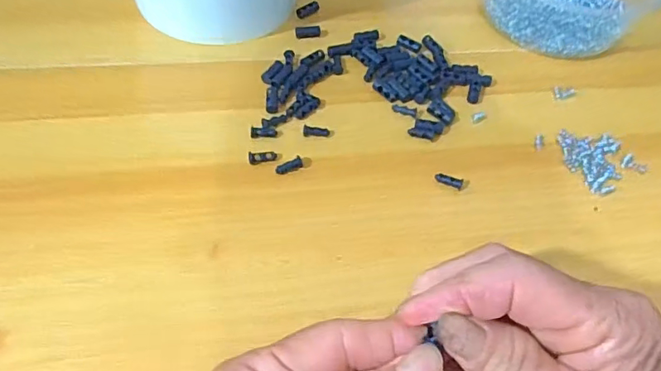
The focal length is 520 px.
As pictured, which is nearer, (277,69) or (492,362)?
(492,362)

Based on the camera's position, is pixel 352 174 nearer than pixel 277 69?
Yes

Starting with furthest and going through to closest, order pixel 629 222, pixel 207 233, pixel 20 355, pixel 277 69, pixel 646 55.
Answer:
1. pixel 646 55
2. pixel 277 69
3. pixel 629 222
4. pixel 207 233
5. pixel 20 355

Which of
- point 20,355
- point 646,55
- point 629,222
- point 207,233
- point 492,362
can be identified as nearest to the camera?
point 492,362

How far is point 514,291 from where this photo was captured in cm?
18.2

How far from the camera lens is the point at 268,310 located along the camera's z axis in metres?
0.257

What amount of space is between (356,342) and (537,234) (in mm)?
156

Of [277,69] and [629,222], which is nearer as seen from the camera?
[629,222]

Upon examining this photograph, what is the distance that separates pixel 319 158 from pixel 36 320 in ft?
0.555

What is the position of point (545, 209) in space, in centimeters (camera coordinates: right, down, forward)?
(12.8, 1.4, 31.1)

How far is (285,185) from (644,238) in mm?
207

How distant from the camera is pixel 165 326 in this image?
24.7cm

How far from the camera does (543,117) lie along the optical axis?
0.353 m

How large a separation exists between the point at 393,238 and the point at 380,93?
110 mm

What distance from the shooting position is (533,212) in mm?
308

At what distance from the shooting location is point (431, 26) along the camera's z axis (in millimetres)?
399

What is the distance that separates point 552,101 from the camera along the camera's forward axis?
1.191 ft

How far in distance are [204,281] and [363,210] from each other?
9.5cm

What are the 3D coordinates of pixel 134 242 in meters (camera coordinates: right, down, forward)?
(-0.102, 0.030, 0.274)

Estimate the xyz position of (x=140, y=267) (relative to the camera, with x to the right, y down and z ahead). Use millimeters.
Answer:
(-96, 41, 266)

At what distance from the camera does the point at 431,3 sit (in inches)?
16.61

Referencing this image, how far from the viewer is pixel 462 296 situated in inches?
7.38

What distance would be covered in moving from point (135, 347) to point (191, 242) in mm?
58
